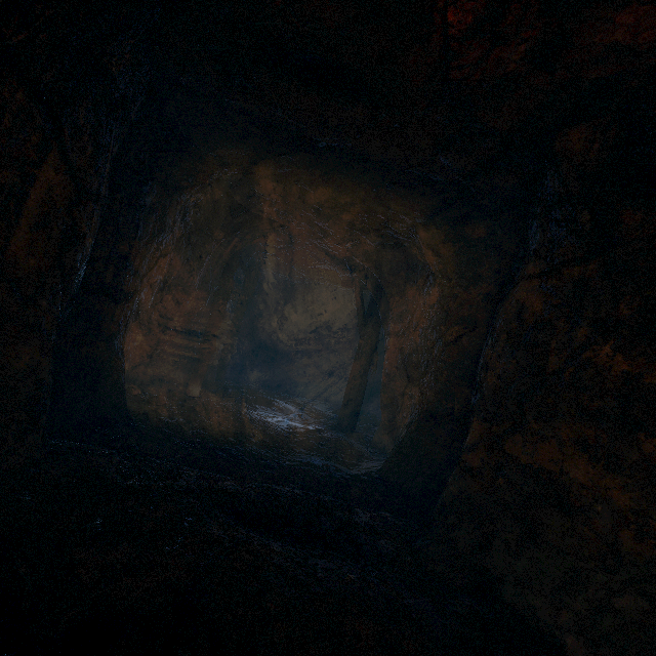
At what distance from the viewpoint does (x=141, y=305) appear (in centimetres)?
590

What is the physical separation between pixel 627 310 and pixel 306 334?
11.6 meters

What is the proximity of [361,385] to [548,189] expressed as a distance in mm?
6203

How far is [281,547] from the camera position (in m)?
2.68

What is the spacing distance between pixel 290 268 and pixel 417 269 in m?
5.49

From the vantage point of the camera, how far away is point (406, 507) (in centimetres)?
443

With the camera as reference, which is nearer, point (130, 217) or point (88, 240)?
point (88, 240)

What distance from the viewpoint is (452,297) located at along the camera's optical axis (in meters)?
5.45

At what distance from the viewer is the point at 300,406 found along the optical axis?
1045 cm

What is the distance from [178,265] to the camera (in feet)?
22.6

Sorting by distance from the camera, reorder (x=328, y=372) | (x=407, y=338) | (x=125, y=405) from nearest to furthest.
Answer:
(x=125, y=405) < (x=407, y=338) < (x=328, y=372)

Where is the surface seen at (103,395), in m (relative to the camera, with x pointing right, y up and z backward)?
(-3.02, -0.90, -4.40)

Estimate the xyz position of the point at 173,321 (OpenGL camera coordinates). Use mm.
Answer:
(-3505, 151, -7453)

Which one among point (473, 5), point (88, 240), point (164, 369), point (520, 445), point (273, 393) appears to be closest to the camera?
point (473, 5)

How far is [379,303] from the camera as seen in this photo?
347 inches

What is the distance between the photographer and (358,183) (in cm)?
525

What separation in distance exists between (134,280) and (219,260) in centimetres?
353

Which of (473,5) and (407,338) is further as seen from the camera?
(407,338)

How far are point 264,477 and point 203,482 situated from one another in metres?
1.10

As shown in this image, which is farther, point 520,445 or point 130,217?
point 130,217

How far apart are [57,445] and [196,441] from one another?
1732 mm

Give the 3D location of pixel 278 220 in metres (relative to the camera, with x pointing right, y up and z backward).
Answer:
(-1.13, 2.43, -7.44)

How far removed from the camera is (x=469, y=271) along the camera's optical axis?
5273 millimetres
